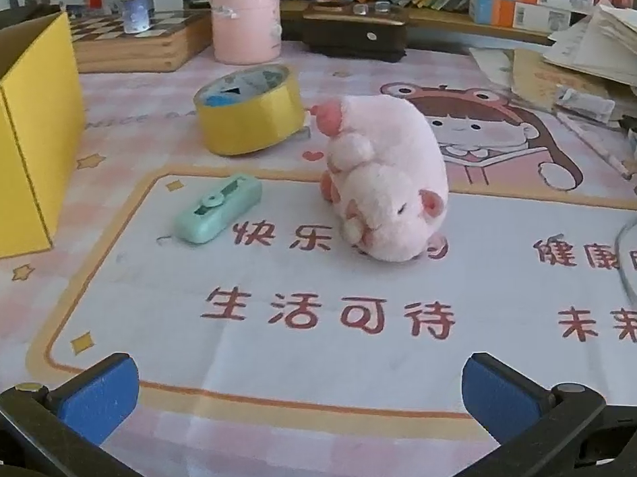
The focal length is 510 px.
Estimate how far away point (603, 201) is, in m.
0.35
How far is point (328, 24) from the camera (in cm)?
58.0
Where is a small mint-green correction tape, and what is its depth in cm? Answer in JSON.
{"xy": [219, 208], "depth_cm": 31.7}
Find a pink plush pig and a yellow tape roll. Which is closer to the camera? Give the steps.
Pink plush pig: pixel (387, 181), depth ≈ 26.9 cm
Yellow tape roll: pixel (249, 117), depth ≈ 37.7 cm
Depths: 26.9 < 37.7
Closer: pink plush pig
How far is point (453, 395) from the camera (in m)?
0.22
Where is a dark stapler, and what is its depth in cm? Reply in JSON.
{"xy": [354, 29], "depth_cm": 57.6}
